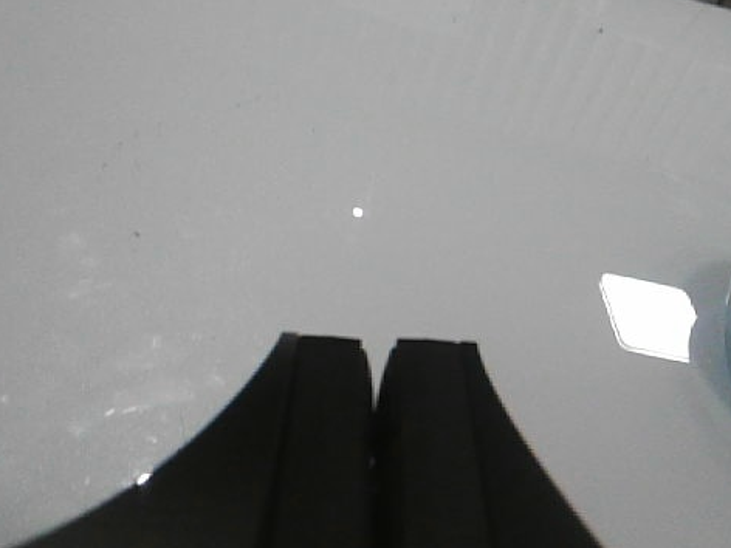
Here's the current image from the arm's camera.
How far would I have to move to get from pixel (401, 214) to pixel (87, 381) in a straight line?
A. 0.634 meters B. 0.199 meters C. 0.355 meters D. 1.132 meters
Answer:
B.
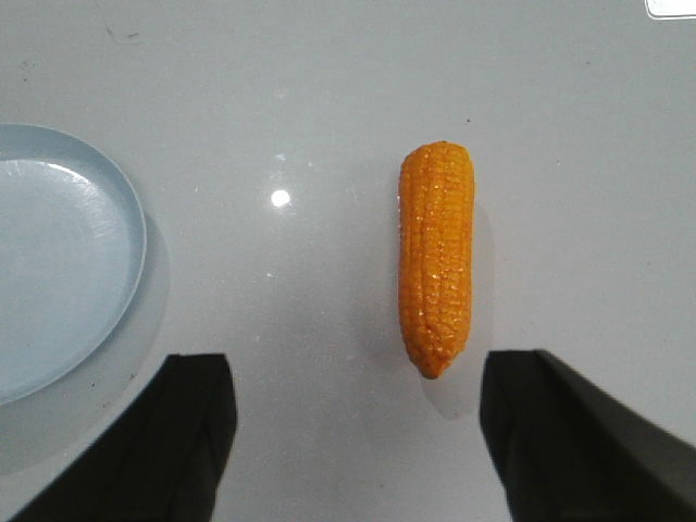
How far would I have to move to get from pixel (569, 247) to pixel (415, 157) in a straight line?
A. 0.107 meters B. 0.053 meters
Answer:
A.
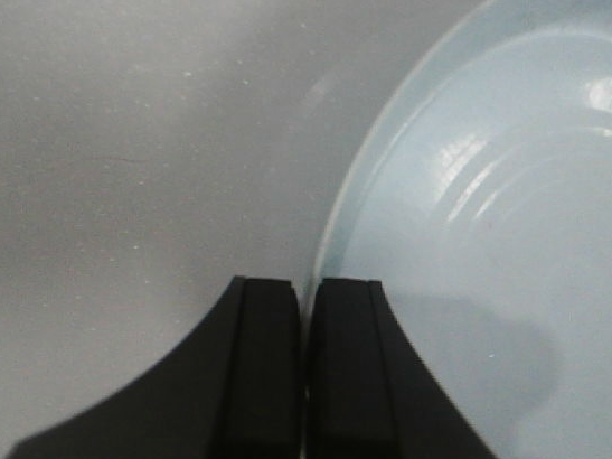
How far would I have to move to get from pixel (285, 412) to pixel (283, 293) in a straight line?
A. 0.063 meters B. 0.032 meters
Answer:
B.
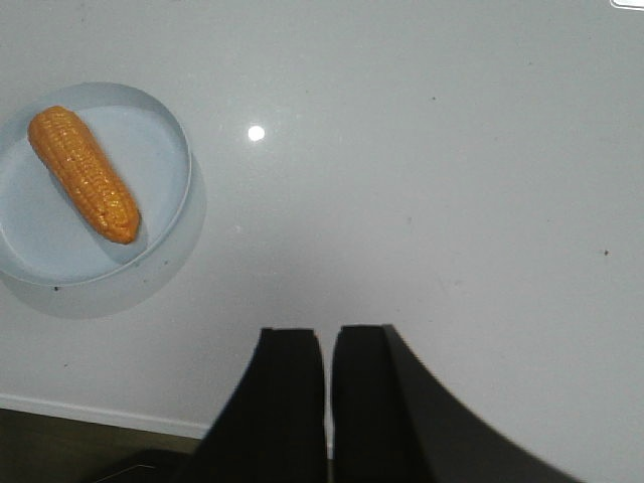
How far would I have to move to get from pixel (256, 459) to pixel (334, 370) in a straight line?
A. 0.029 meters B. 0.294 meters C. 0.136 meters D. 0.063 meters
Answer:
A.
